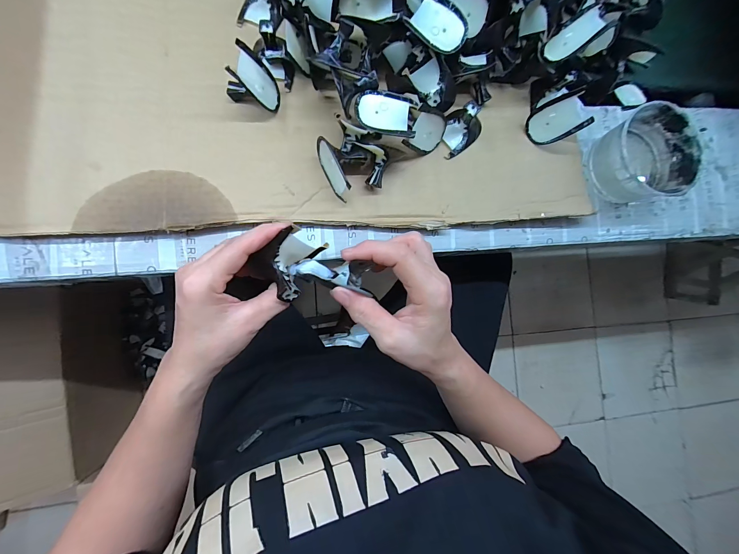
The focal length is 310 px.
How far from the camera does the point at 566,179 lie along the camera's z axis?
42.0 cm

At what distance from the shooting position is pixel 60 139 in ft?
1.08

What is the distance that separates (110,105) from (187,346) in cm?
30.2

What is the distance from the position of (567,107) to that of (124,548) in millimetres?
606

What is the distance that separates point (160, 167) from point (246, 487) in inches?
12.89

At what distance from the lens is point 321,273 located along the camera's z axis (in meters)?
0.24

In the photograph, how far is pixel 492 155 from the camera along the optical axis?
0.40 m

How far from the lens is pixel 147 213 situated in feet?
1.08

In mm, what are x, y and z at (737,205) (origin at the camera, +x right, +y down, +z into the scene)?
(553, -107, 469)

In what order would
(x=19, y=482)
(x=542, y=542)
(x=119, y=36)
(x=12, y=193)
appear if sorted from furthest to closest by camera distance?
(x=19, y=482), (x=119, y=36), (x=12, y=193), (x=542, y=542)

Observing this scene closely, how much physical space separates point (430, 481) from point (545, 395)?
1.44 m

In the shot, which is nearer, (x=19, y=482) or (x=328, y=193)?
(x=328, y=193)

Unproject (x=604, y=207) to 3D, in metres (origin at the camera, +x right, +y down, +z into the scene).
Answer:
(0.330, -0.097, 0.437)

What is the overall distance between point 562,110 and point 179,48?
1.530 ft

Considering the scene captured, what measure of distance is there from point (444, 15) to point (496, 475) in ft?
1.45

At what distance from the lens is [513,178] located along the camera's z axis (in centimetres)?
40.7

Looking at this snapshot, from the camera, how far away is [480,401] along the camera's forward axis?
0.29 meters

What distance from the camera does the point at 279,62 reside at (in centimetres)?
37.3

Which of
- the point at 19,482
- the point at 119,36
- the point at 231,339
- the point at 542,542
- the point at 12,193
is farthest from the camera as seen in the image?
the point at 19,482

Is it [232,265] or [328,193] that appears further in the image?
[328,193]

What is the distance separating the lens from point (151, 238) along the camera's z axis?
34.2cm

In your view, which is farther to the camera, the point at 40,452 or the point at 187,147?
the point at 40,452

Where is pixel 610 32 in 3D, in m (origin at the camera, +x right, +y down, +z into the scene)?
(0.329, -0.334, 0.426)
